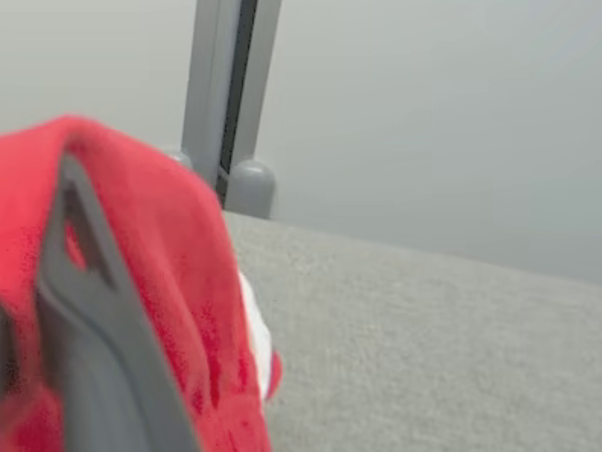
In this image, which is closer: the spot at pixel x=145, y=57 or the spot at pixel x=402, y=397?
The spot at pixel x=402, y=397 is closest.
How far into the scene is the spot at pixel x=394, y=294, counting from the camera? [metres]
I'd estimate 0.356 metres.
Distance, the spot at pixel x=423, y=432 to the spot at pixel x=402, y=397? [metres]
Somewhere around 0.016 metres.
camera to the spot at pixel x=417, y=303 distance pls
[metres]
0.354 metres, roughly.
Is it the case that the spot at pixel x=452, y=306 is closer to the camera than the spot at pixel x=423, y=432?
No
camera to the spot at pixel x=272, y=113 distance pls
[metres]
Roughly 0.645 metres from the viewpoint.
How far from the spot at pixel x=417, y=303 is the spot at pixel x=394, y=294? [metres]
roughly 0.009 metres
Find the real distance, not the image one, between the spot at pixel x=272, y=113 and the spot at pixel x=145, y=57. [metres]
They're about 0.117 metres apart.
